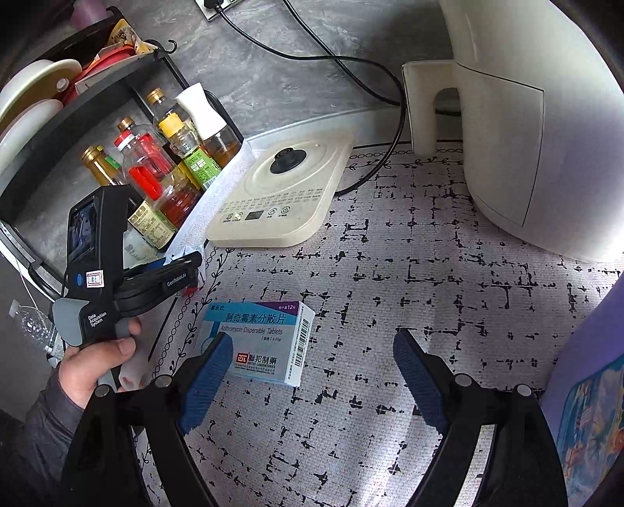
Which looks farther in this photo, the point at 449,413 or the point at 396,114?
the point at 396,114

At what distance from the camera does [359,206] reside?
0.820 feet

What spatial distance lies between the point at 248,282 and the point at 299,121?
0.29 meters

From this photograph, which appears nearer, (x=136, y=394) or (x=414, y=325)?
(x=136, y=394)

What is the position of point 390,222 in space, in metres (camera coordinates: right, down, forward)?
(0.075, -0.043, 0.220)

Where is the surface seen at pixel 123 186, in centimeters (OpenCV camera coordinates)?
(-14.5, -6.2, 13.5)

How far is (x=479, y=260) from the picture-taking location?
6.37 inches

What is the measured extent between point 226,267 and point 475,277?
0.26m

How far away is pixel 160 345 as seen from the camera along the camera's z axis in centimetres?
25.3

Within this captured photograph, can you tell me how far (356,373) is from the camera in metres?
0.16

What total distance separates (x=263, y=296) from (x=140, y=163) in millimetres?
277

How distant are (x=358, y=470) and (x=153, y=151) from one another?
0.44 m

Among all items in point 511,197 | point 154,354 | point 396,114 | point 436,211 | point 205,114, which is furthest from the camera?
point 205,114

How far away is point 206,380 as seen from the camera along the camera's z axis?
8.3 centimetres

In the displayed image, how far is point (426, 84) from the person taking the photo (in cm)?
15.5

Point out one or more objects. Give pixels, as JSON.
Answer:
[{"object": "white appliance", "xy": [546, 117]}, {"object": "wrapper", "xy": [178, 256]}, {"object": "purple bin", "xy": [585, 374]}]

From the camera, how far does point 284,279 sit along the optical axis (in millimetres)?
234

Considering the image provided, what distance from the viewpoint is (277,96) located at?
0.32 metres
